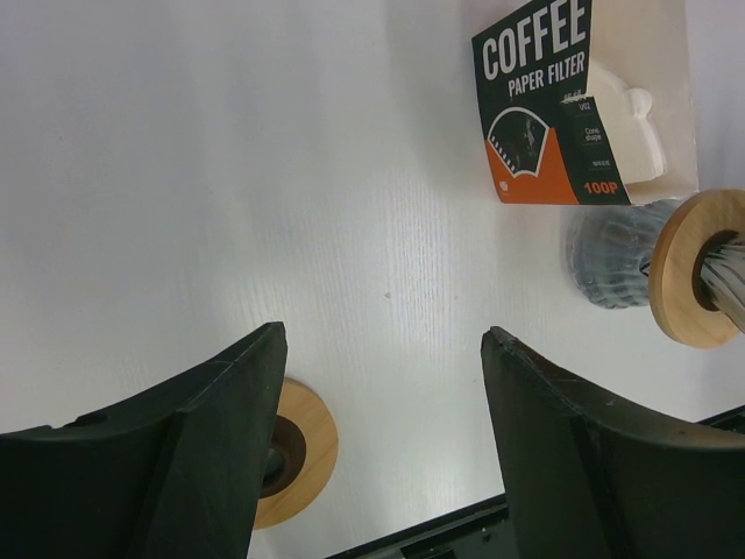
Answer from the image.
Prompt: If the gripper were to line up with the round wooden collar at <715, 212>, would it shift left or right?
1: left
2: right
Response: 2

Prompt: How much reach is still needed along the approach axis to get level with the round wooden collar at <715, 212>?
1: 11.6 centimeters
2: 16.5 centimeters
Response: 2

